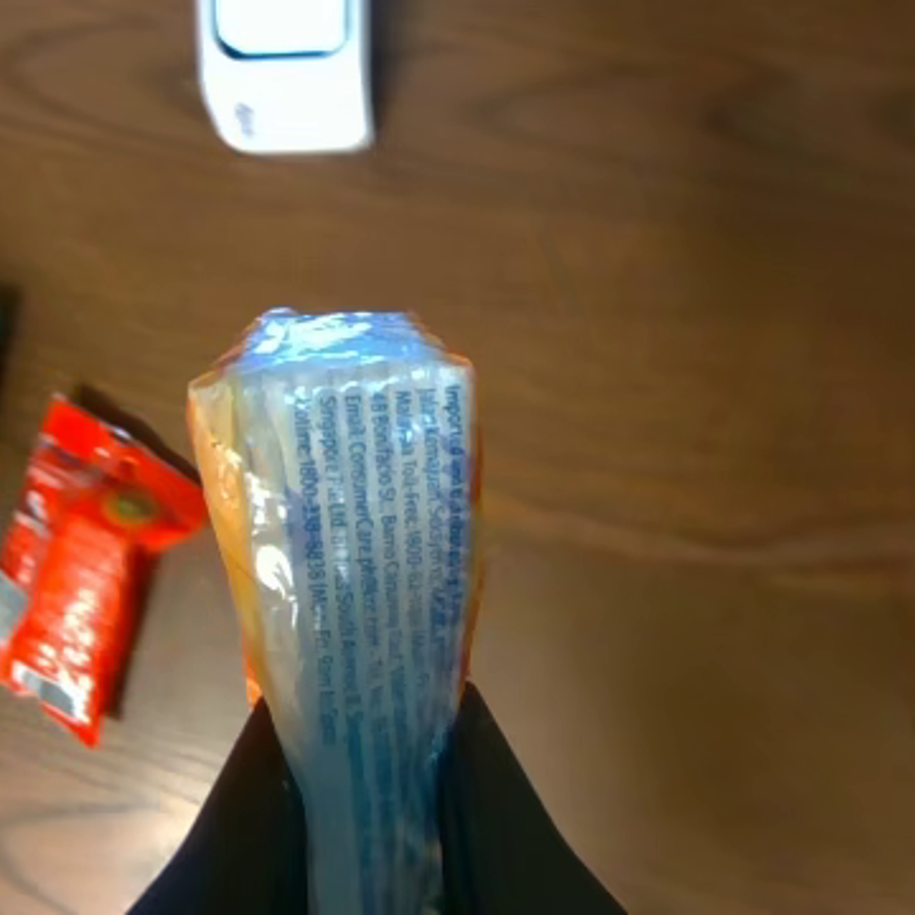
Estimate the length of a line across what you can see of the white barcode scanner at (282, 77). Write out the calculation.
Real size ~ 8.9 cm
Endpoints: (202, 77), (367, 77)
Size in pixels = 367 - 202 = 165 px
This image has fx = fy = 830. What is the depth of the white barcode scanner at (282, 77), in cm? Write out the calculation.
Depth = focal length * real size / size in pixels = 830 * 8.9 / 165 = 44.8 cm
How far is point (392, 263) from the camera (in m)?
0.481
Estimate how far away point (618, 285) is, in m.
0.462
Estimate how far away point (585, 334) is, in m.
0.462
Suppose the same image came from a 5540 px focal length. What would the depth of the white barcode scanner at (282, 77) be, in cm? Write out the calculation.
Depth = focal length * real size / size in pixels = 5540 * 8.9 / 165 = 298.8 cm
